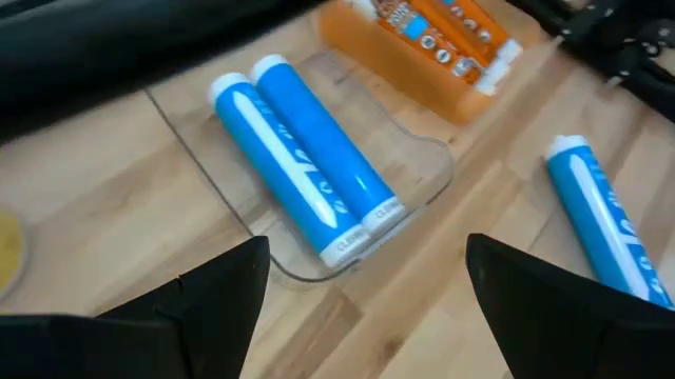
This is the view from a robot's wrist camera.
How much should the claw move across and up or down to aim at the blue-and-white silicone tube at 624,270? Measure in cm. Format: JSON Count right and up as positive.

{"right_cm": 28.7, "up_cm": -14.1}

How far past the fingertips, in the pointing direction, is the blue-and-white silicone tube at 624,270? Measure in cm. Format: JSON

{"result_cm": 21.0}

